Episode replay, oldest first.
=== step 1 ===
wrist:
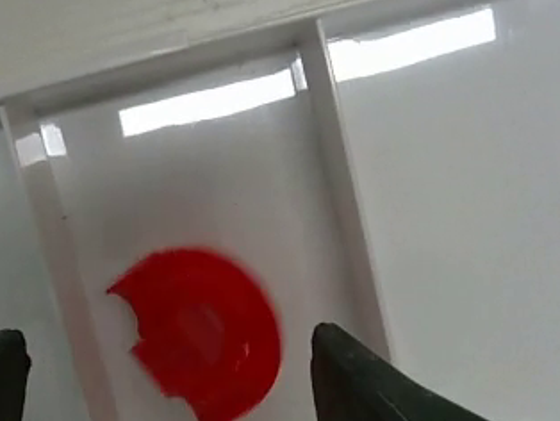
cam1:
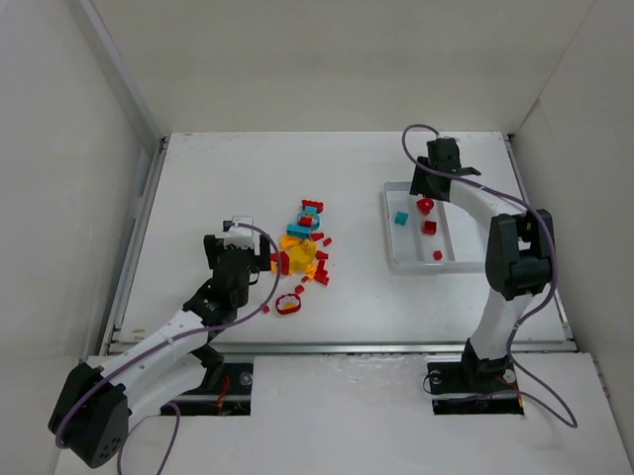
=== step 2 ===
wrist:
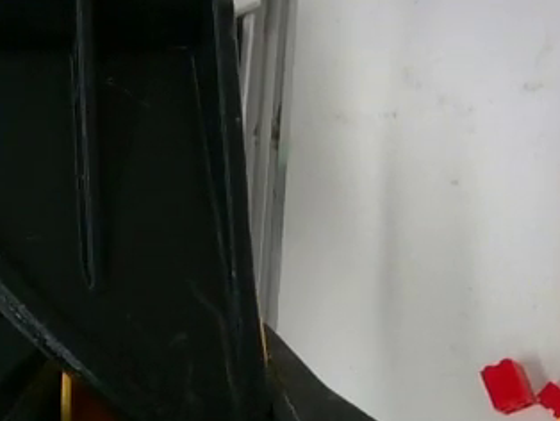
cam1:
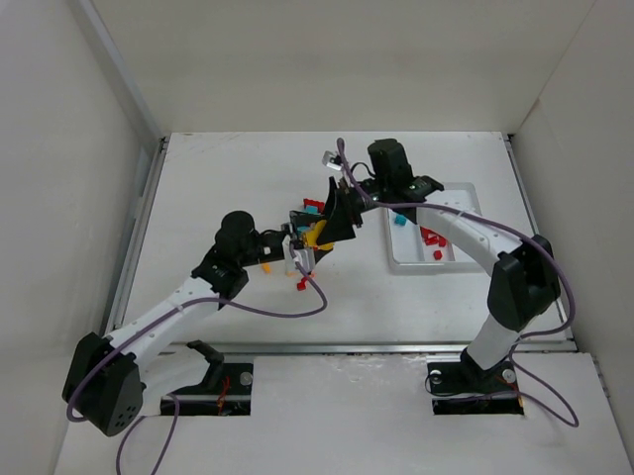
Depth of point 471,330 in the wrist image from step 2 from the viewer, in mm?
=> 367 mm
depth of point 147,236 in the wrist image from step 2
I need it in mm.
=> 112 mm
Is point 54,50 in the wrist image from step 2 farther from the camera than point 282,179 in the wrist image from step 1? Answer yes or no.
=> no
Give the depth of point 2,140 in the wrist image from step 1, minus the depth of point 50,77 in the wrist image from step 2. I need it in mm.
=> 79 mm
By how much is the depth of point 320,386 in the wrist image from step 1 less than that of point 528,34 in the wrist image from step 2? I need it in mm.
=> 274 mm
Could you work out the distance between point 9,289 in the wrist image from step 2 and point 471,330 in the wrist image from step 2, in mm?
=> 302 mm
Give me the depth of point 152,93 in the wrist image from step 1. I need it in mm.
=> 201 mm
